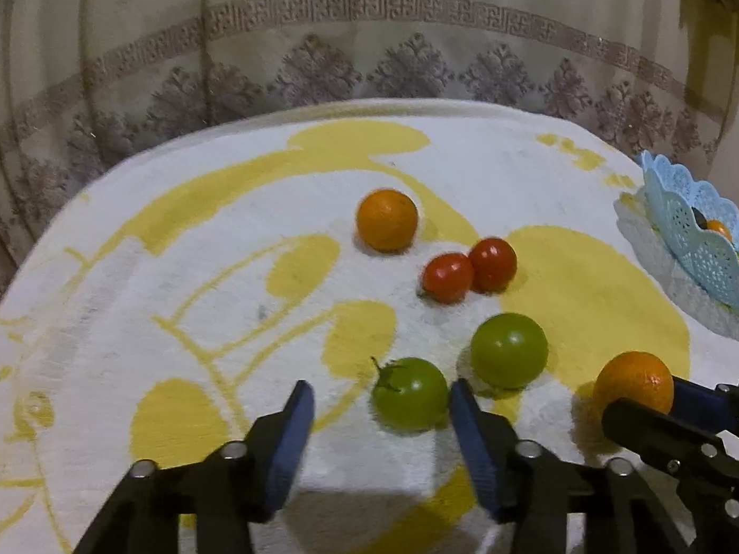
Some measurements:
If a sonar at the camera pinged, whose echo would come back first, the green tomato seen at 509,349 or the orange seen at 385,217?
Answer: the green tomato
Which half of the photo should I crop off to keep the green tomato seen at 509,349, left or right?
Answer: left
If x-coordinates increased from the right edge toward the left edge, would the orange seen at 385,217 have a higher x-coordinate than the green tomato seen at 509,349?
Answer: yes
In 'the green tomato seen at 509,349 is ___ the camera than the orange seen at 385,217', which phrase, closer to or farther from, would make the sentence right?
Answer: closer to
